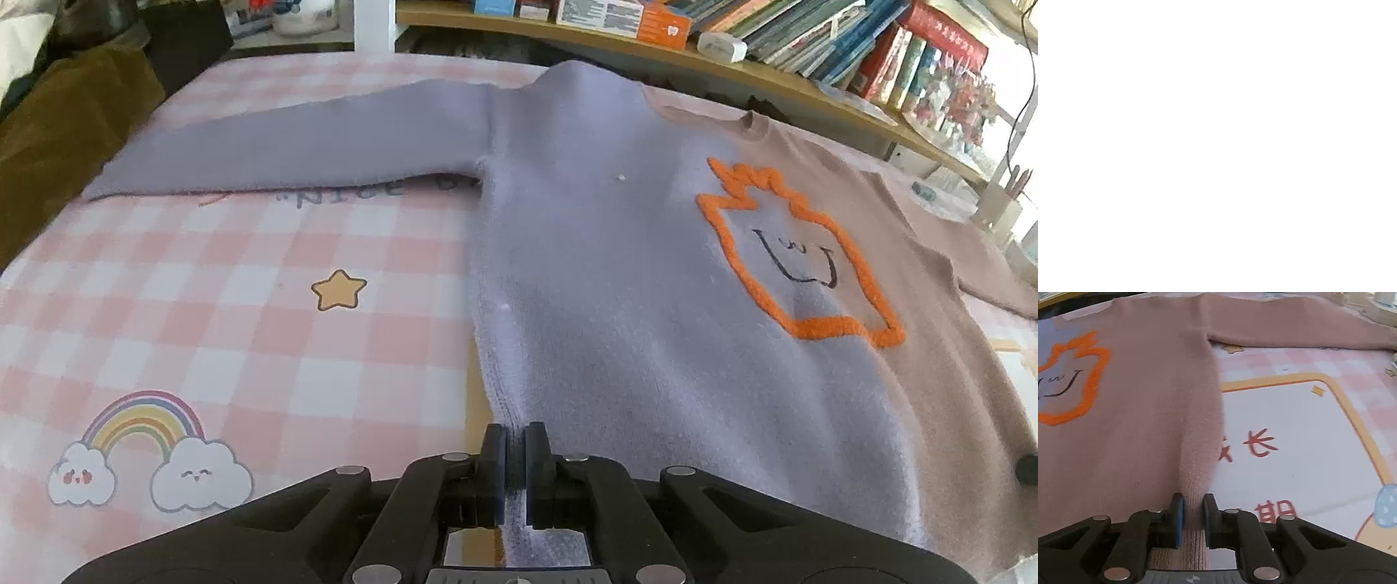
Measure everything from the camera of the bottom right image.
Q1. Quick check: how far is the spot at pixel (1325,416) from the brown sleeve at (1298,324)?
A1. 6 inches.

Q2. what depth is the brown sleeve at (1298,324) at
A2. 12 inches.

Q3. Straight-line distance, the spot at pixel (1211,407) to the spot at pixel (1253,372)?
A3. 3 inches.

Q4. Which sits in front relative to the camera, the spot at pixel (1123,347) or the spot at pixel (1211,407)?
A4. The spot at pixel (1211,407).

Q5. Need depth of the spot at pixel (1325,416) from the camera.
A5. 9 inches.

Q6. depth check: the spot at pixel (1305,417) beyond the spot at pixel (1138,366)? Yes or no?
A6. No.

